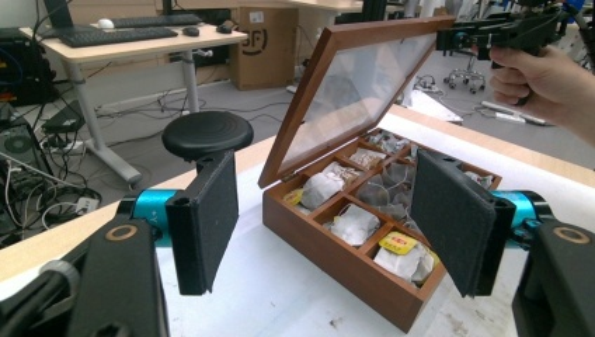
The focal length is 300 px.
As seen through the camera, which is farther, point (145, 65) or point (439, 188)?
point (145, 65)

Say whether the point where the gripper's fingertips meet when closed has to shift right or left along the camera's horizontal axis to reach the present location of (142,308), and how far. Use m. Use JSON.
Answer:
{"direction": "left", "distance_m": 0.035}

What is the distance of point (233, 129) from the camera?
1.072 m

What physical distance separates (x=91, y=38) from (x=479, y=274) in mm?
1494

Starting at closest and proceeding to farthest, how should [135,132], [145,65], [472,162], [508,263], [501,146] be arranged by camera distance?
[508,263]
[472,162]
[501,146]
[145,65]
[135,132]

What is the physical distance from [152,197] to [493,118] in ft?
9.650

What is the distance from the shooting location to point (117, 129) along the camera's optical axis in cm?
191.8

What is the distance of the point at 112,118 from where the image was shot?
6.685ft

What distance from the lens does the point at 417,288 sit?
25.3cm

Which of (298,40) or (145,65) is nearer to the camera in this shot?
(145,65)

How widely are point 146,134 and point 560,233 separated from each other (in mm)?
2097

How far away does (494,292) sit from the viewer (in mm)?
312

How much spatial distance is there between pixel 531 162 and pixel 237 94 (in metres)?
2.267

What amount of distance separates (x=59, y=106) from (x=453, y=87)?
11.373 ft

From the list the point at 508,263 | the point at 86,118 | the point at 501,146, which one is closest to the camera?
the point at 508,263

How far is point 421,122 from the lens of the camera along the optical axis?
27.08 inches

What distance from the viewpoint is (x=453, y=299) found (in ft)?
0.992

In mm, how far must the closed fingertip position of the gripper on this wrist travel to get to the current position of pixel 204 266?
52

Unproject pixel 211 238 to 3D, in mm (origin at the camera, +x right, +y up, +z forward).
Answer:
(-23, -19, 83)

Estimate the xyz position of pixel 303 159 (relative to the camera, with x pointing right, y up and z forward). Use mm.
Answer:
(9, 10, 374)

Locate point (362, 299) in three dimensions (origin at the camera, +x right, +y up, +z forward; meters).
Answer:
(0.064, -0.128, 0.292)

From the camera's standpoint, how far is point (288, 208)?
0.324 meters

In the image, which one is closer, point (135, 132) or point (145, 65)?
point (145, 65)

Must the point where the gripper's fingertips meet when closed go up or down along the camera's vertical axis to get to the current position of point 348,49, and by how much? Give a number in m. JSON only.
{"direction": "up", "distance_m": 0.108}

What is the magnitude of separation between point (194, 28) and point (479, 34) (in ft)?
4.560

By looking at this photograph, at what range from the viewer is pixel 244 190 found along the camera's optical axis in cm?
42.9

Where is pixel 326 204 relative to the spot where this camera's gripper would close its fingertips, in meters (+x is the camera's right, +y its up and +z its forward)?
(0.022, -0.034, 0.221)
